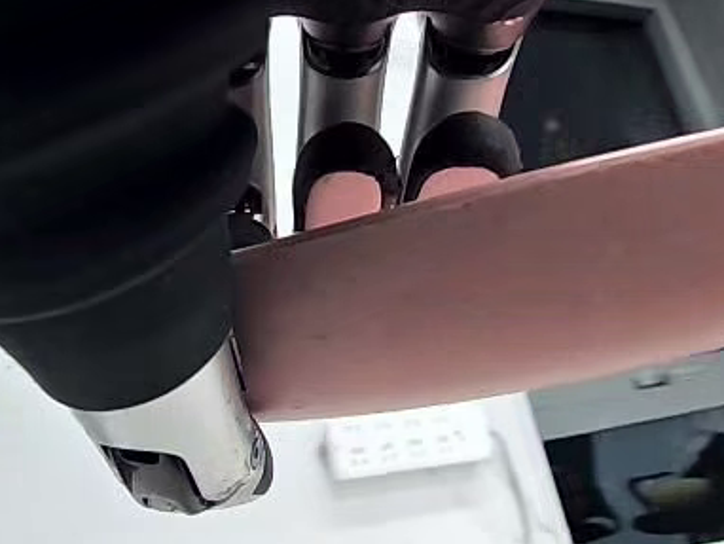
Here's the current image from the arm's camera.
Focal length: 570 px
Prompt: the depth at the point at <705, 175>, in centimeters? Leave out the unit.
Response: 9.2

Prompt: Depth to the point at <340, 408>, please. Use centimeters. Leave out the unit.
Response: 9.7

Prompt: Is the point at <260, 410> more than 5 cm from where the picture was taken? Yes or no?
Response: Yes

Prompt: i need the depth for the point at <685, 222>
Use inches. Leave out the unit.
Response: 3.6

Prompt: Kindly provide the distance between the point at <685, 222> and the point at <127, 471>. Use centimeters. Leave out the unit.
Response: 8.9

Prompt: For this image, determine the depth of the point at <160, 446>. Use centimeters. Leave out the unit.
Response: 7.9

